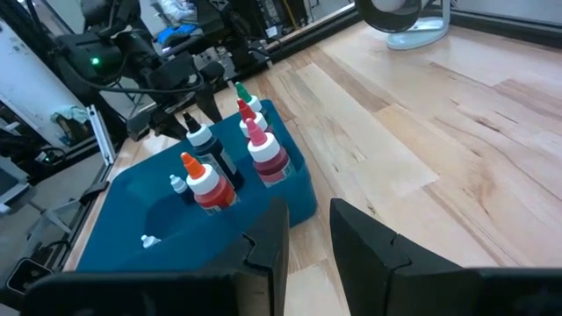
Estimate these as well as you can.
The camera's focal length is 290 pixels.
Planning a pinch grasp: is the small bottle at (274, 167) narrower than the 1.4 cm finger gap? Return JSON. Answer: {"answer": false}
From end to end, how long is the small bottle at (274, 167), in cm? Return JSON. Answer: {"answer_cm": 6.3}
